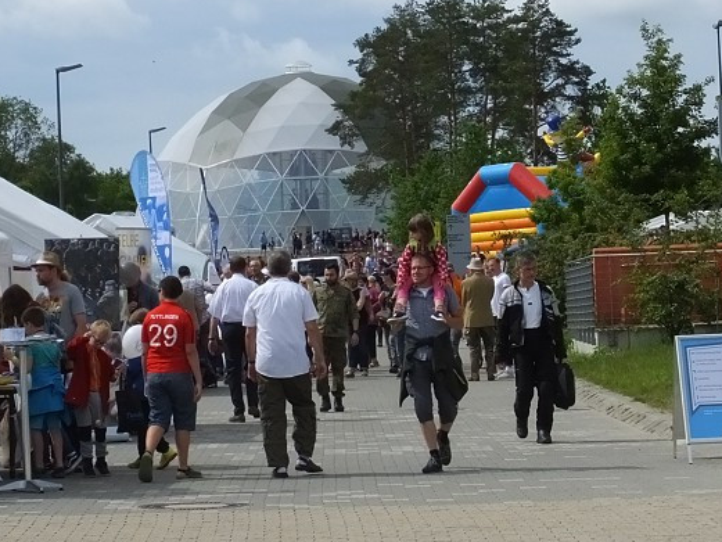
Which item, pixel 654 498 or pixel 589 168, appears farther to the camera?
pixel 589 168

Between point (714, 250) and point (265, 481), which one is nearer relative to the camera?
point (265, 481)

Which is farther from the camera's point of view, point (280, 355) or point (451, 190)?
point (451, 190)

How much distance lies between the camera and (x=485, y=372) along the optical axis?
33349 millimetres

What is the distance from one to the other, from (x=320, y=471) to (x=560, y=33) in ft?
212

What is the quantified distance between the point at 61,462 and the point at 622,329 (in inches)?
764

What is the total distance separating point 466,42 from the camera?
80007mm

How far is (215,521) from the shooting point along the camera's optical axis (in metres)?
13.5

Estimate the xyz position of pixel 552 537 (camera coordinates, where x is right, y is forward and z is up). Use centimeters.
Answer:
(115, 1194, -159)

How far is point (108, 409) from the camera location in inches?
708

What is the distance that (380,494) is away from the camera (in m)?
15.1

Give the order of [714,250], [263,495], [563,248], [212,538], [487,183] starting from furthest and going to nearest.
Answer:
[487,183] → [563,248] → [714,250] → [263,495] → [212,538]

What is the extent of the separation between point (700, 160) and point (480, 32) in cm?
3928

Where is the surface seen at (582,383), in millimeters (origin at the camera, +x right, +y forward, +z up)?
(3146, 28305, -1594)

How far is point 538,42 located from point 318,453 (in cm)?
6198

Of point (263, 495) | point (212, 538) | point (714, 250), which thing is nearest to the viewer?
point (212, 538)

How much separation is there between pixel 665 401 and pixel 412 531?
10.3 m

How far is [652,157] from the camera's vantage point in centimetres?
4064

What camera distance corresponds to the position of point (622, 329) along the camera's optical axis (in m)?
35.0

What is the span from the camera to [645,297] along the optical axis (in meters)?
33.0

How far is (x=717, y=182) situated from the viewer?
40377mm

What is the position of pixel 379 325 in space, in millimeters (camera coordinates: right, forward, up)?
(374, 41385, -1127)

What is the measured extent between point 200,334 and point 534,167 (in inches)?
1827
